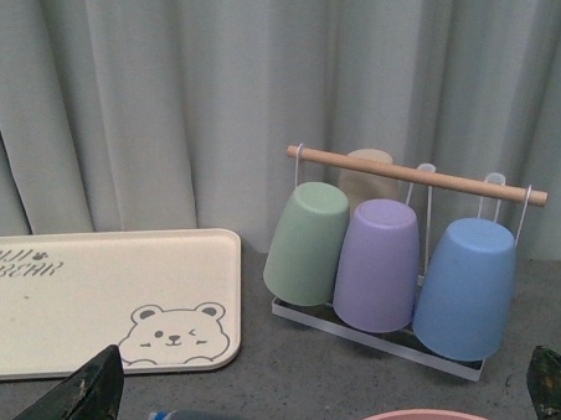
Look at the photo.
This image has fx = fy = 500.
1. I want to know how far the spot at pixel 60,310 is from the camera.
55.1 centimeters.
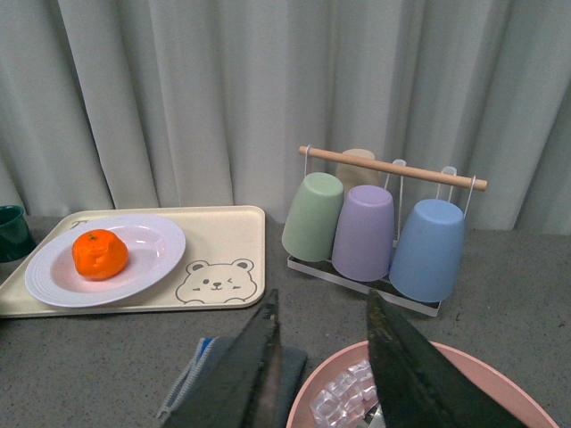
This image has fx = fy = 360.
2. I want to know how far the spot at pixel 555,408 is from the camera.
36.4 centimeters.
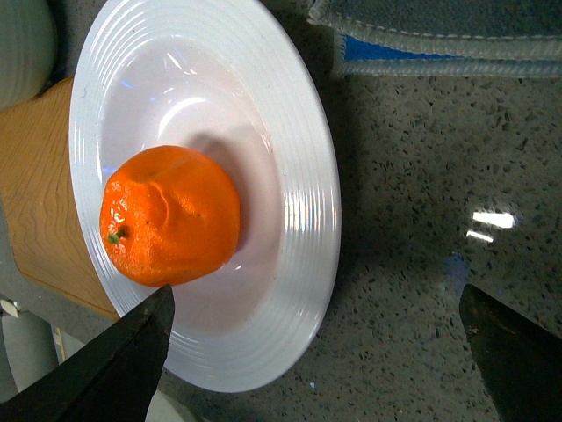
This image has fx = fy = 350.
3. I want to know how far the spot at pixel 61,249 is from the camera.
35.5 centimeters.
